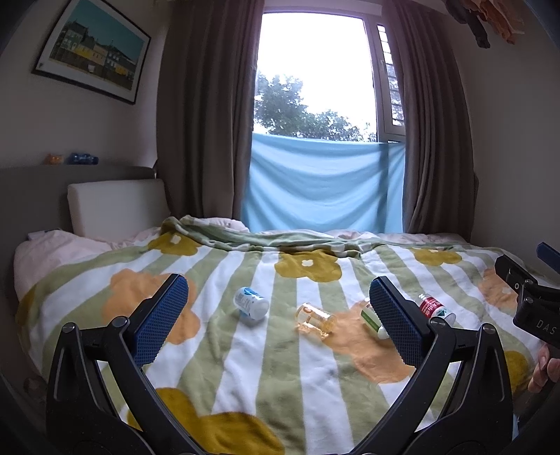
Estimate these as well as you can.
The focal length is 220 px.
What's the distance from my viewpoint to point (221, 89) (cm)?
It's about 103.7 cm away.
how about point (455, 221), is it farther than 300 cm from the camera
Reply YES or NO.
NO
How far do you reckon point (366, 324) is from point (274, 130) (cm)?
That's roughly 121.9 cm.
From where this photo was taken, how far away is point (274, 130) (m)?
1.318 m.
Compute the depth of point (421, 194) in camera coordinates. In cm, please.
Depth: 111.6 cm.
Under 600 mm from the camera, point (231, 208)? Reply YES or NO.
NO
